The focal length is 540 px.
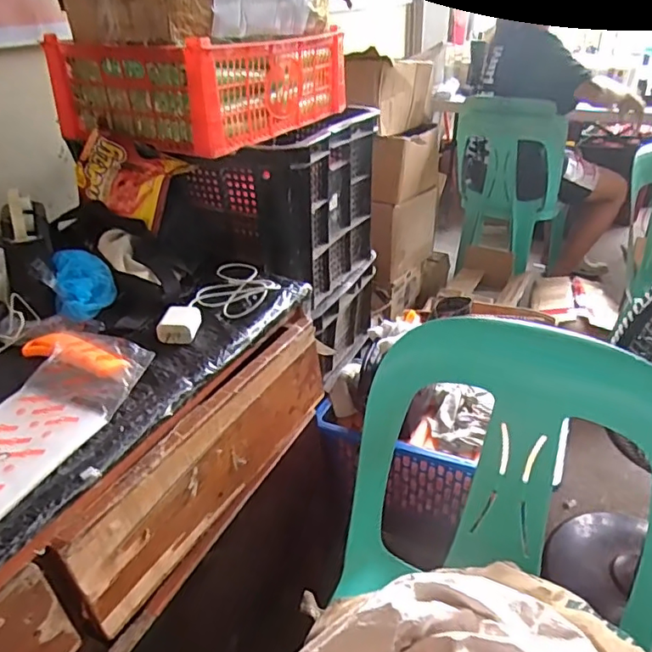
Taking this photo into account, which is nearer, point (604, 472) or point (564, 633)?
point (564, 633)

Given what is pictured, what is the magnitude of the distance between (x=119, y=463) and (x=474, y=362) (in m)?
0.436

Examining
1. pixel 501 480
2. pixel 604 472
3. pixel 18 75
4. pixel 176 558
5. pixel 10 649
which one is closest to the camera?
pixel 10 649

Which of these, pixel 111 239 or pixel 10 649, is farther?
pixel 111 239

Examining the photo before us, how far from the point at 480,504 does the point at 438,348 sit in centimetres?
23.9

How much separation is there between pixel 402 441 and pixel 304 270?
0.329 m

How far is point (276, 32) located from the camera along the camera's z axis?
0.871 metres

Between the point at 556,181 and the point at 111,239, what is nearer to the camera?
the point at 111,239

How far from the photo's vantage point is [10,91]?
3.351ft

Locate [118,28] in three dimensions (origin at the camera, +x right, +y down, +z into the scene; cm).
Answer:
(-29.6, -42.4, 77.1)

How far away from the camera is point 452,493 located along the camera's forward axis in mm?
902

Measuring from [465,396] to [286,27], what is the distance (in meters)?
0.708

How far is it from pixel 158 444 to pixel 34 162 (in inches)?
30.23

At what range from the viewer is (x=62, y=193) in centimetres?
112.8

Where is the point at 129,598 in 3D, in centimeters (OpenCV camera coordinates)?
(-19.4, 26.9, 53.5)

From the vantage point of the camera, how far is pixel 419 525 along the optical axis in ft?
3.334

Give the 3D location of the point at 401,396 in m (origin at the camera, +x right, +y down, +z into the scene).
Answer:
(0.100, 0.093, 0.721)

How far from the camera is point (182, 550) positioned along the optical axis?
596 mm

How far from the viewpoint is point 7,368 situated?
2.016ft

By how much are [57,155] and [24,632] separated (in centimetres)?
92.2

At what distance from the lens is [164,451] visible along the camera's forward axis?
55.3 cm

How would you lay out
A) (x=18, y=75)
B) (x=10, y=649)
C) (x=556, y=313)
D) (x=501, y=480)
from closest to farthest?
1. (x=10, y=649)
2. (x=501, y=480)
3. (x=18, y=75)
4. (x=556, y=313)

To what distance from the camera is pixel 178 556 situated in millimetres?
592
